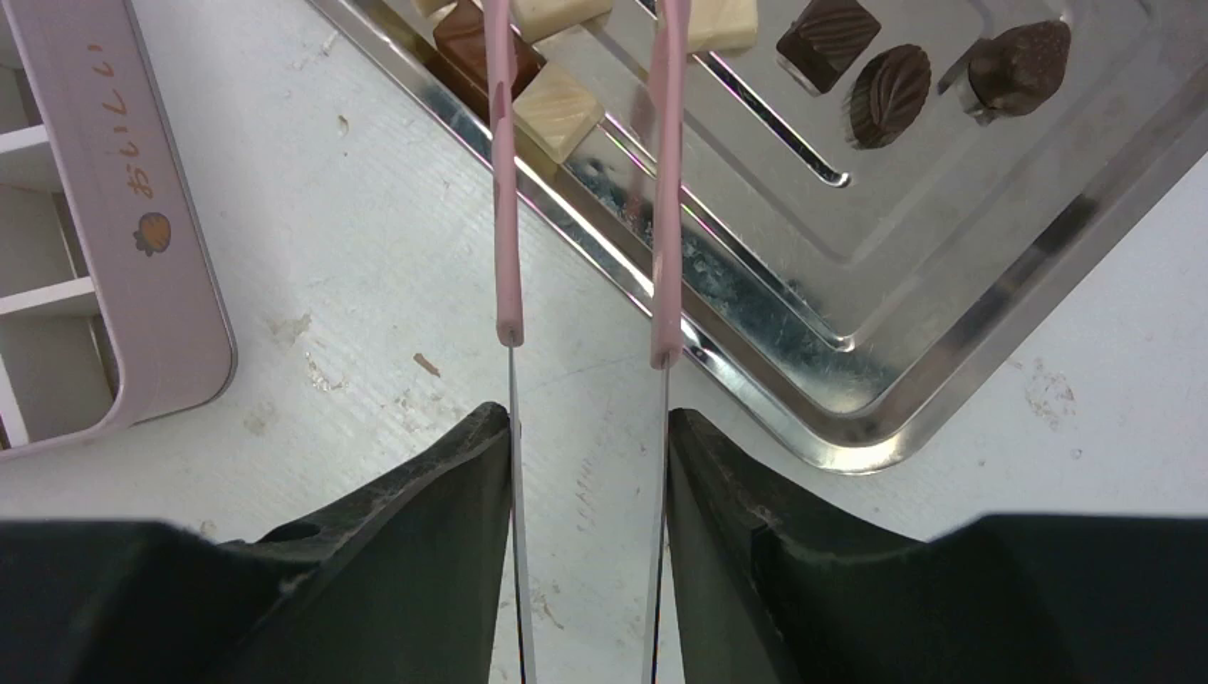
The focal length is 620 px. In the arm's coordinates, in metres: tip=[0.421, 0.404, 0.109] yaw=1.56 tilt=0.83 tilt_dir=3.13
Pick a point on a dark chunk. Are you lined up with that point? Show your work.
Dark chunk: pixel (1017, 64)
Where the gripper would land if lowered straight down: (588, 377)
Offset right in the image ~ 0.155 m
Offset up in the image ~ 0.116 m
Image right, in the arm's axes = (cos(yaw), sin(yaw)) = (cos(1.56), sin(1.56)) = (0.011, 1.000)
Image up, in the arm's axes = (-sin(yaw), cos(yaw)) = (-1.000, 0.011)
Move = offset right * image right + offset up * image up = 0.155 * (0.011, 1.000) + 0.116 * (-1.000, 0.011) = (-0.114, 0.156) m
Target = tip + move = (0.421, 0.404) + (-0.114, 0.156) = (0.307, 0.560) m
Length of the move = sqrt((-0.114)**2 + 0.156**2) = 0.193 m
Lined up (within 0.02 m)? 0.193 >= 0.02, so no
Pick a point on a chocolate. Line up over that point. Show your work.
Chocolate: pixel (895, 77)
Where the gripper would land if lowered straight down: (588, 377)
Offset right in the image ~ 0.110 m
Offset up in the image ~ 0.110 m
Image right, in the arm's axes = (cos(yaw), sin(yaw)) = (cos(1.56), sin(1.56)) = (0.011, 1.000)
Image up, in the arm's axes = (-sin(yaw), cos(yaw)) = (-1.000, 0.011)
Move = offset right * image right + offset up * image up = 0.110 * (0.011, 1.000) + 0.110 * (-1.000, 0.011) = (-0.109, 0.111) m
Target = tip + move = (0.421, 0.404) + (-0.109, 0.111) = (0.312, 0.515) m
Length of the move = sqrt((-0.109)**2 + 0.111**2) = 0.156 m
Already lined up (within 0.02 m)? 0.156 >= 0.02, so no
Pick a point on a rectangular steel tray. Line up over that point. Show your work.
Rectangular steel tray: pixel (882, 262)
Where the gripper would land if lowered straight down: (588, 377)
Offset right in the image ~ 0.115 m
Offset up in the image ~ 0.045 m
Image right, in the arm's axes = (cos(yaw), sin(yaw)) = (cos(1.56), sin(1.56)) = (0.011, 1.000)
Image up, in the arm's axes = (-sin(yaw), cos(yaw)) = (-1.000, 0.011)
Move = offset right * image right + offset up * image up = 0.115 * (0.011, 1.000) + 0.045 * (-1.000, 0.011) = (-0.044, 0.115) m
Target = tip + move = (0.421, 0.404) + (-0.044, 0.115) = (0.377, 0.519) m
Length of the move = sqrt((-0.044)**2 + 0.115**2) = 0.123 m
Already lined up (within 0.02 m)? 0.123 >= 0.02, so no
